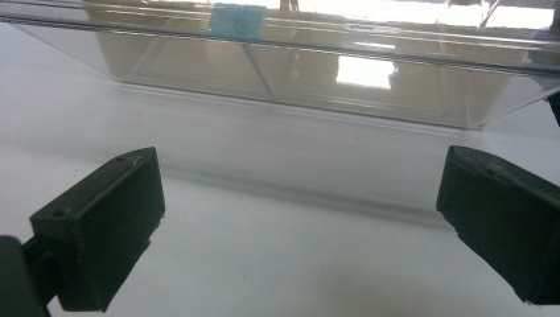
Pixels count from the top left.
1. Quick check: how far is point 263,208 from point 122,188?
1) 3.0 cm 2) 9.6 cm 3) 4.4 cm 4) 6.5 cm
2)
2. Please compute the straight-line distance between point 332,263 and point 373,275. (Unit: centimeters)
2.0 cm
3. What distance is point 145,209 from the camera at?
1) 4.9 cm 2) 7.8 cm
2)
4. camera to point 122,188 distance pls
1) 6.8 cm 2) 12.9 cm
1)
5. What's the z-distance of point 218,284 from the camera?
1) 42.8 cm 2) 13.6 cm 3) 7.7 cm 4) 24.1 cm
2)
